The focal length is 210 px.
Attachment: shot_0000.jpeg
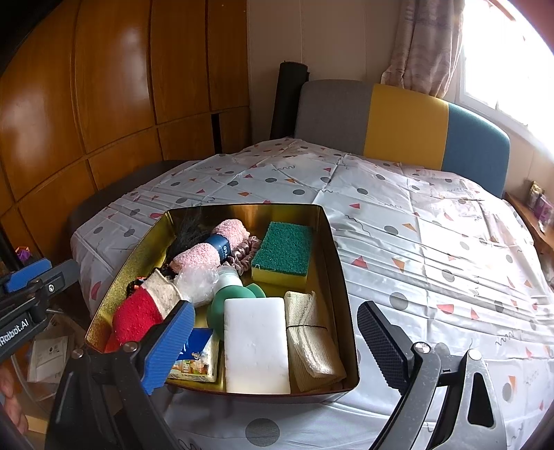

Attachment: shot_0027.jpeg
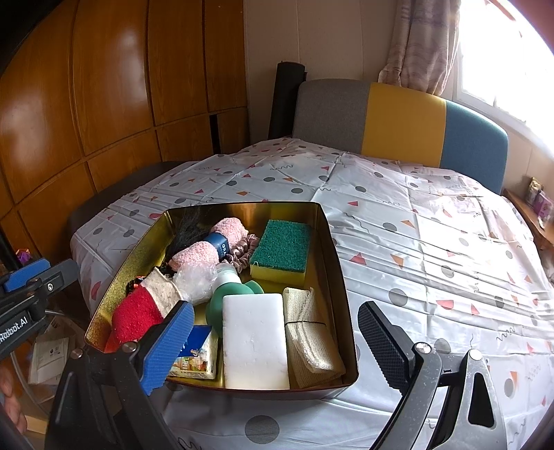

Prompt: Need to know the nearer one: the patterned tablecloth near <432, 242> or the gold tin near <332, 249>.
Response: the gold tin

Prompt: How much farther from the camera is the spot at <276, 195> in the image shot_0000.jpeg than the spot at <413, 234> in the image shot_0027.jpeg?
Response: 4.5in

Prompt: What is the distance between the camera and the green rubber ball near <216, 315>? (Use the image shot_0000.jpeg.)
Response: 8.2in

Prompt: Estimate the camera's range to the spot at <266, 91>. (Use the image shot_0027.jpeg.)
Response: 47.4in

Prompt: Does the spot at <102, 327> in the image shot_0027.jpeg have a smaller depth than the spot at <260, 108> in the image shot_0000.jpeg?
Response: yes

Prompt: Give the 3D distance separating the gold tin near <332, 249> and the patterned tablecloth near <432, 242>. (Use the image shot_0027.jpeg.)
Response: 10.0in

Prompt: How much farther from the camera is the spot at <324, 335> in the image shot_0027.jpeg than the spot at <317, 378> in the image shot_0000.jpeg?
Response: 1.3in

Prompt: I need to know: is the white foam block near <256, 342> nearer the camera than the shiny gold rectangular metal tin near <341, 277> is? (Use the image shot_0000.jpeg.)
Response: yes

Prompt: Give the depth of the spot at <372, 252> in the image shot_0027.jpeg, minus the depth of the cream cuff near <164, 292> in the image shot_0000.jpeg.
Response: 4.4in

